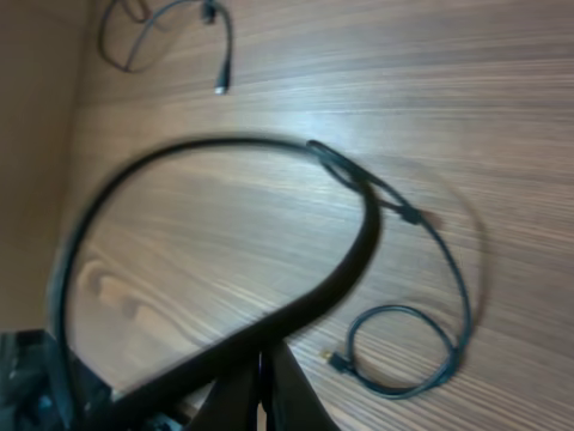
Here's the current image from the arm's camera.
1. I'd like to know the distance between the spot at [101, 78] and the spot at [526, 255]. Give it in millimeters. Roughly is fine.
Approx. 775mm.
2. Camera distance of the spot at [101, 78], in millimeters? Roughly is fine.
Approx. 754mm.
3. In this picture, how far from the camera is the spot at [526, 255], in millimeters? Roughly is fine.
Approx. 336mm.
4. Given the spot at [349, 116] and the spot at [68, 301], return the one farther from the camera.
The spot at [68, 301].
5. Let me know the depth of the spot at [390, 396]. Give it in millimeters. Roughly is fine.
Approx. 390mm.
